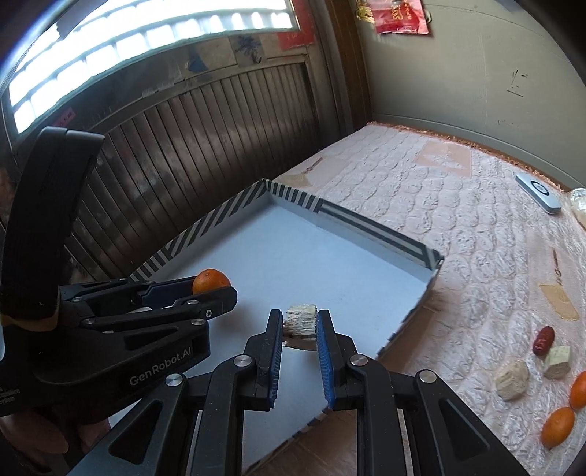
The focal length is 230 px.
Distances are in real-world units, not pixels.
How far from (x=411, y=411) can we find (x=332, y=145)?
452mm

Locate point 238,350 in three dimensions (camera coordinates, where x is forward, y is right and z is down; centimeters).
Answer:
(16.1, -4.3, 7.0)

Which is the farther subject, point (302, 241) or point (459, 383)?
point (302, 241)

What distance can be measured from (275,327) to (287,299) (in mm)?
82

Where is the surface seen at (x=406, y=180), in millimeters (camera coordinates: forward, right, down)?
(269, 154, -109)

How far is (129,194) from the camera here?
0.28 meters

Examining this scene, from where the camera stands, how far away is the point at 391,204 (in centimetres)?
24.2

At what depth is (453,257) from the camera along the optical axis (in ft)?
0.57

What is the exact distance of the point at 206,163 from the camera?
0.36 metres

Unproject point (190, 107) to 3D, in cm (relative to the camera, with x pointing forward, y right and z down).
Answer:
(29.0, -17.8, -26.1)

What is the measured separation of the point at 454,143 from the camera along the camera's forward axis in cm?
33.2

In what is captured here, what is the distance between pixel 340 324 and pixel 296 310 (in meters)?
0.05

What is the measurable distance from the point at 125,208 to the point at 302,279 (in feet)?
1.01

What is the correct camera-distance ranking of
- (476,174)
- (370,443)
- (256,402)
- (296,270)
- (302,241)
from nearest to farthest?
(370,443), (256,402), (296,270), (302,241), (476,174)

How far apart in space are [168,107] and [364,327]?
0.41m

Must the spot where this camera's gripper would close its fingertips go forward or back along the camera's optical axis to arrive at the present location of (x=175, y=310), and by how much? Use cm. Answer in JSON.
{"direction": "back", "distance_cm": 3.1}

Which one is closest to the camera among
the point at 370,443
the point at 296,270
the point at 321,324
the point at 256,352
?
the point at 370,443

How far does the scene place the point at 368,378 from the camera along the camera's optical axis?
0.219 feet

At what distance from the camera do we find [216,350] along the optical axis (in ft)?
0.54

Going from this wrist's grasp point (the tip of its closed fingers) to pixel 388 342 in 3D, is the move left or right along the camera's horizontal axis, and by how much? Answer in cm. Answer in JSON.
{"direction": "right", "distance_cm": 4.9}

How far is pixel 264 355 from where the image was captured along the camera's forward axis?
0.272 feet

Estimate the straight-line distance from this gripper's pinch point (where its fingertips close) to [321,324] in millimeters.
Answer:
26

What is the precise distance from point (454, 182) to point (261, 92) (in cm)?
40.0

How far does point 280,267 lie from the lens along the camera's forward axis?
21.0 cm

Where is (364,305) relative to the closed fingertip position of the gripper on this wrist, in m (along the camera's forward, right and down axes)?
(0.035, 0.052, -0.002)

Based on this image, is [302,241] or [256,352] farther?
[302,241]
